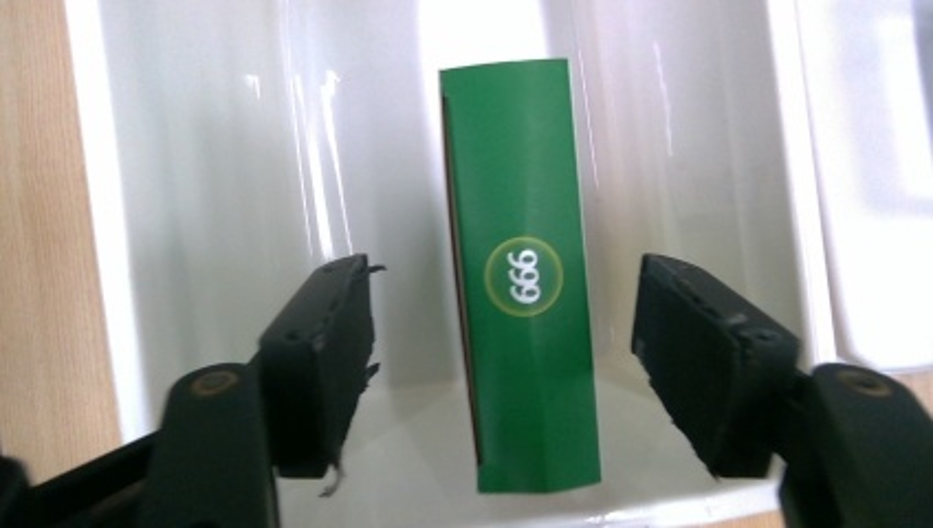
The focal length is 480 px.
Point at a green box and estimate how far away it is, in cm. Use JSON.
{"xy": [513, 185], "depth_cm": 9.9}
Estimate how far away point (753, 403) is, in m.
0.071
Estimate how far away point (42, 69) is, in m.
0.239
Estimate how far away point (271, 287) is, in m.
0.238
